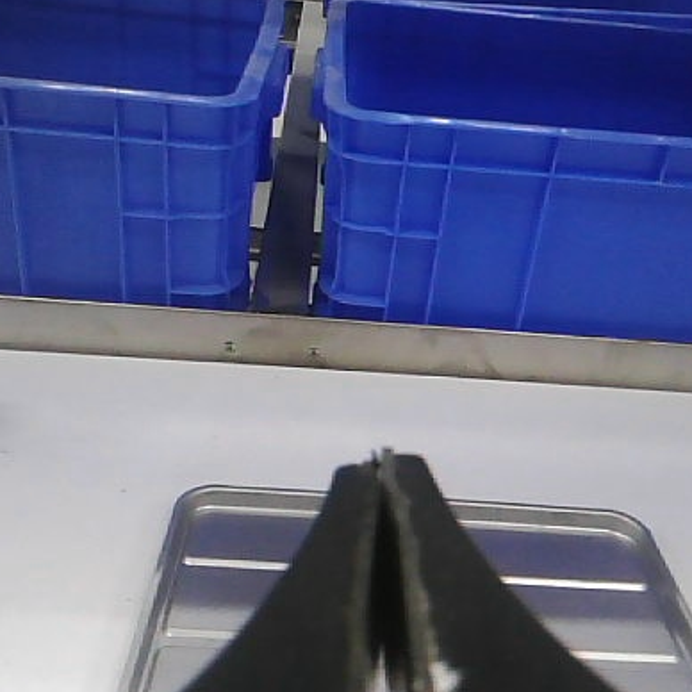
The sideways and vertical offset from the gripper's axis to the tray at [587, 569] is 4 inches right and 8 inches down.
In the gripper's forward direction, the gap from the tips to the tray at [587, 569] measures 10 inches.
